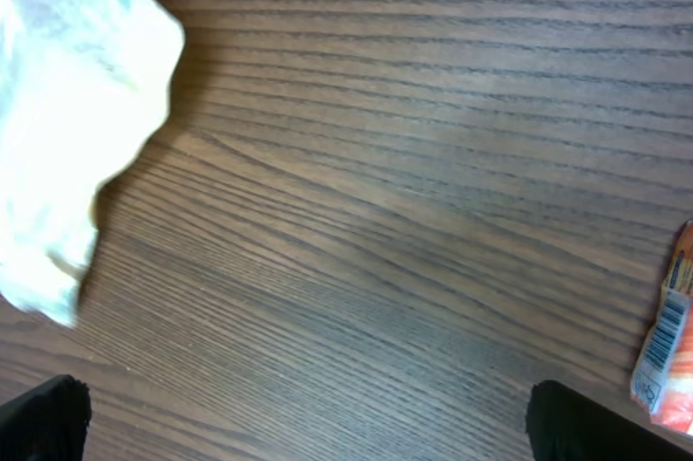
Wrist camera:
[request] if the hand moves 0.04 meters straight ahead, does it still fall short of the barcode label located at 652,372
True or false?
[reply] True
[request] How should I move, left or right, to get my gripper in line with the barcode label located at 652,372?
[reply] Right
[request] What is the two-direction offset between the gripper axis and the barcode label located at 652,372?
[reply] 0.126 meters right, 0.044 meters down
